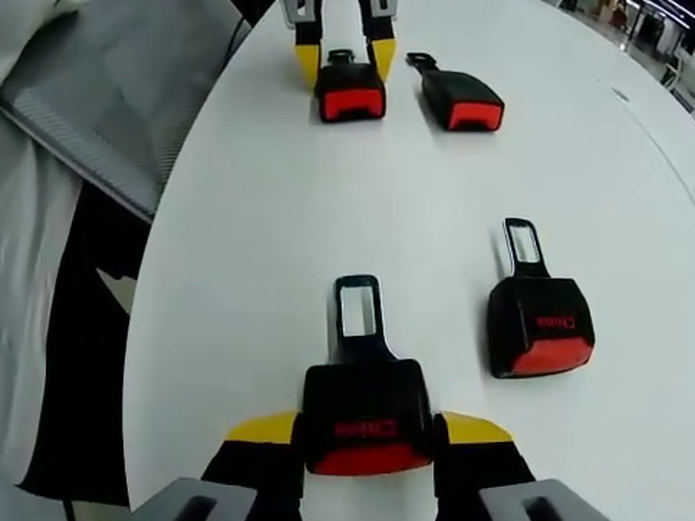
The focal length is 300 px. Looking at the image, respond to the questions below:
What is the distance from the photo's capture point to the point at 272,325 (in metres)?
0.146

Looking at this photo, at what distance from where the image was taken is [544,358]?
109 mm

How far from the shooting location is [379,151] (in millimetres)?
208

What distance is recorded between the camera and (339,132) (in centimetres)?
22.1

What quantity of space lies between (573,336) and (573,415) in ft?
0.166

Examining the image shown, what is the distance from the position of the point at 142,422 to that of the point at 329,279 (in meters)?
0.131

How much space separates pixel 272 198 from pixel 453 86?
16.1 centimetres

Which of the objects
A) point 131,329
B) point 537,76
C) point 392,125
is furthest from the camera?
point 537,76

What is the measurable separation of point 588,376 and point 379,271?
5.43 inches

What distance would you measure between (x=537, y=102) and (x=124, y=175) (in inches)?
15.65

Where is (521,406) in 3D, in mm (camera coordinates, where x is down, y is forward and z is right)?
(70, 119, 87)

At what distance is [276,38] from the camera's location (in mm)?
359

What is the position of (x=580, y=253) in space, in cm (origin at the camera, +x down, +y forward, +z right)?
(-0.9, 16.4, 15.9)

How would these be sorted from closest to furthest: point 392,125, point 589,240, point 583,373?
point 583,373 < point 589,240 < point 392,125

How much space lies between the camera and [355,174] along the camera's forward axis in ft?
0.644

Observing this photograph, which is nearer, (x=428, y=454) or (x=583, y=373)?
(x=428, y=454)

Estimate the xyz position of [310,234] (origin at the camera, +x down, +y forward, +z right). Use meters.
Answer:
(-0.015, 0.173, -0.021)

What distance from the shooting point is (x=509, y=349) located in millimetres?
115

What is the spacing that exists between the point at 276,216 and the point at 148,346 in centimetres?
10.9

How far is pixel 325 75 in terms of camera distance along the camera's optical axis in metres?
0.217

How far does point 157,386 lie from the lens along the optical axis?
0.422 feet

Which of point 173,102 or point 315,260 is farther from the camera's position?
point 173,102
